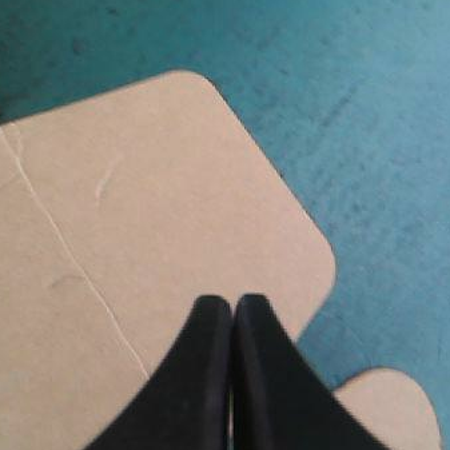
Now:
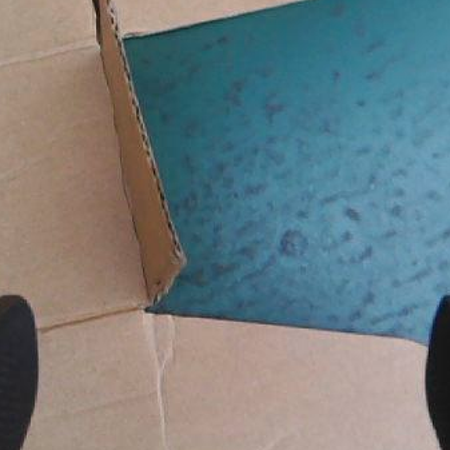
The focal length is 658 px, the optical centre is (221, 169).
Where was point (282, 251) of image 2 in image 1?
[74, 53]
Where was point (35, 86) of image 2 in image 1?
out of view
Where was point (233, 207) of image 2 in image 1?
[30, 38]
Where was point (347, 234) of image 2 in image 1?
[114, 25]
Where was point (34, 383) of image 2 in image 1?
on the gripper
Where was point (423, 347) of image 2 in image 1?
[188, 74]
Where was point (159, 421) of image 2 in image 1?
[29, 189]
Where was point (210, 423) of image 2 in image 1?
[64, 177]
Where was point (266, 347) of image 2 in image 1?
[84, 116]
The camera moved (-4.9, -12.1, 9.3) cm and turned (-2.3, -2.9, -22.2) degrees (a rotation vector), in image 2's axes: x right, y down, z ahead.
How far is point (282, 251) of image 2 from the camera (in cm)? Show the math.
In image 1: (74, 53)
Lens distortion: small
Corrected for the turn = (74, 53) rotated by (2.3, 2.9, 22.2) degrees = (166, -14)
Parallax in y = -14 - 251 = -265 px
Pixels from centre = -14 - 169 = -183 px
Depth = (focal length × move down - pixels from centre × move ahead) / parallax = (658 × (-12.1) - (-183) × 9.3) / (-265) = (-7961.8 - (-1701.9)) / (-265) = -6259.9 / (-265) = 23.6 cm
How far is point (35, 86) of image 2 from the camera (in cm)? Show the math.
In image 1: out of view, so can't triangulate
Estimated depth ≈ 25.0 cm
